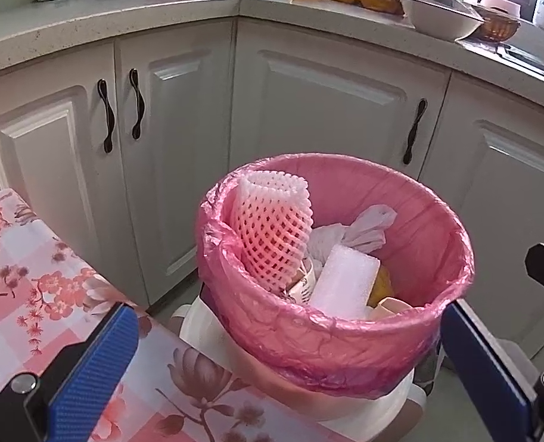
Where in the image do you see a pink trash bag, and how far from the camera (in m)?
(339, 336), 0.230 m

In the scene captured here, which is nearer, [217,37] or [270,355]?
[270,355]

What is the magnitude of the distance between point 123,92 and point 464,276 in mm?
558

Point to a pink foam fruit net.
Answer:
(271, 223)

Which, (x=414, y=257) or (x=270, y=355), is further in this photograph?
(x=414, y=257)

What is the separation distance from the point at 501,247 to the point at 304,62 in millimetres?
527

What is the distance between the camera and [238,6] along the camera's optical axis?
0.640 metres

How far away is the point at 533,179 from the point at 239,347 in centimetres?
54.8

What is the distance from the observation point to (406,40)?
1.675ft

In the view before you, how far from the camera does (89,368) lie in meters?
0.081

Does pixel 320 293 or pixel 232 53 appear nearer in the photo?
pixel 320 293

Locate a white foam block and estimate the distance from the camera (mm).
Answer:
[345, 282], 345 mm

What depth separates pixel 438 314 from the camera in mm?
237

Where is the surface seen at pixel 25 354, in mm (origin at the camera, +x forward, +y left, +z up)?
(248, 212, -116)

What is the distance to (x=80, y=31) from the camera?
399 millimetres

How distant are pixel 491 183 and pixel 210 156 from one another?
60.7 centimetres

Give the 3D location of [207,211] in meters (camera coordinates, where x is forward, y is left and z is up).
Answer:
(0.295, 0.053, 0.007)

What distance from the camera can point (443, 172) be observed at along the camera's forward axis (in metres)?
0.615

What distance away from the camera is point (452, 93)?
53.4 cm

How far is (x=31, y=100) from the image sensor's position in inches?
16.29
